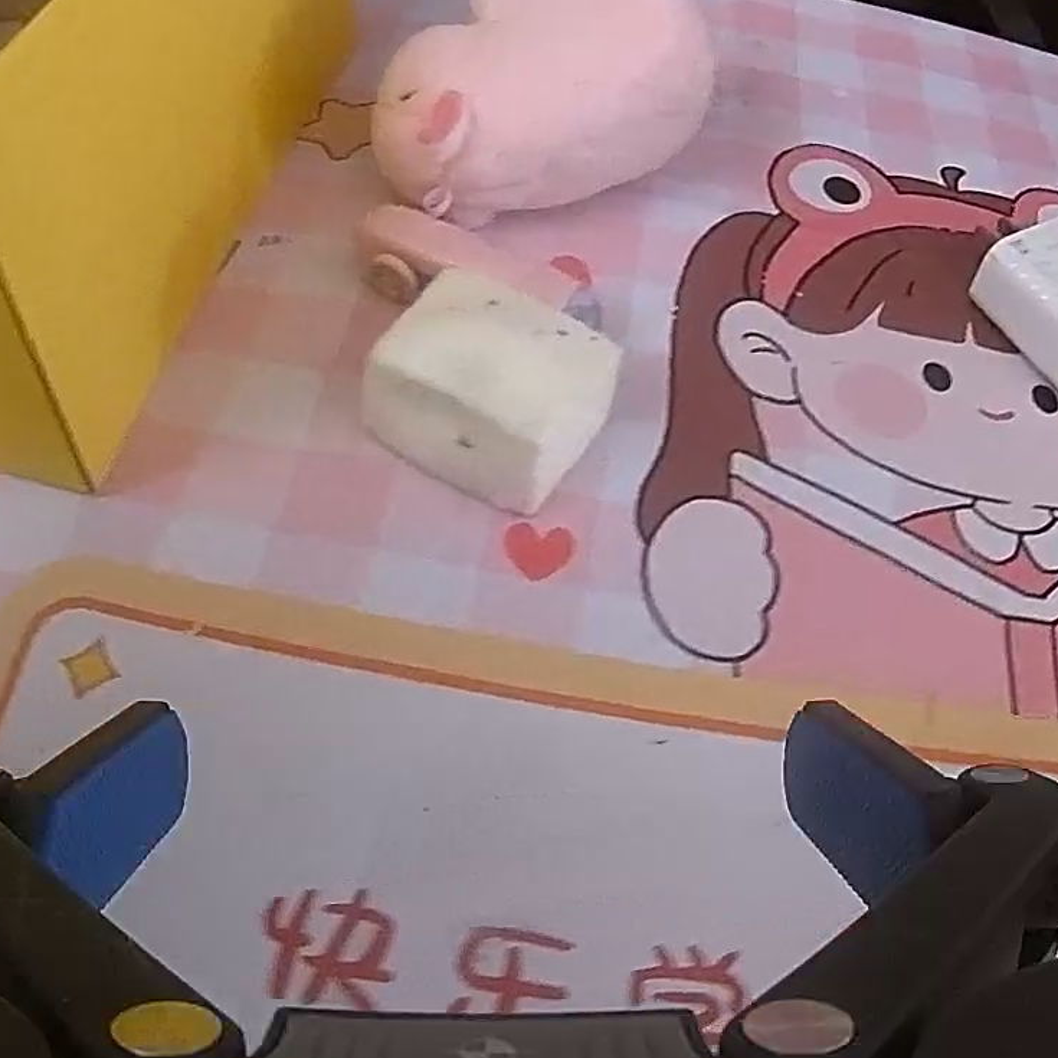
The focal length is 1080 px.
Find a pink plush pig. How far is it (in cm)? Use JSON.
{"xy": [546, 84], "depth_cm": 28.9}
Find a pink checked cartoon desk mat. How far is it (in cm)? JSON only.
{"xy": [370, 540], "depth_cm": 26.3}
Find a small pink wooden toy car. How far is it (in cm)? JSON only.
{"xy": [436, 252], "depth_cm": 28.9}
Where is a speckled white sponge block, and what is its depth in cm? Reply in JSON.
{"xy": [495, 400], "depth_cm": 25.1}
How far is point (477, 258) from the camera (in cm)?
28.6
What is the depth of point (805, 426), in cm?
28.7
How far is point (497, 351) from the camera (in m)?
0.26
